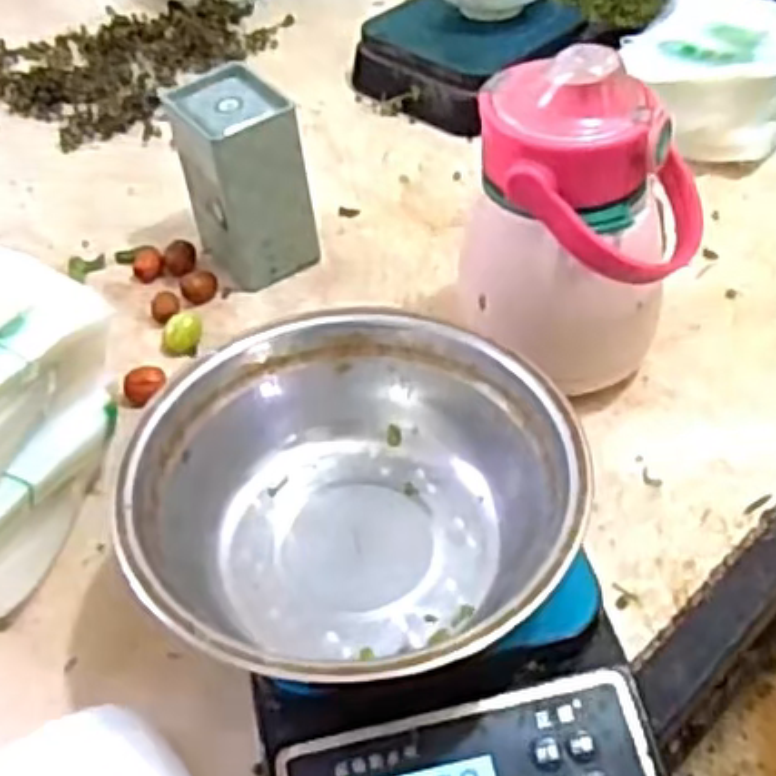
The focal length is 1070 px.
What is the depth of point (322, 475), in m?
0.43
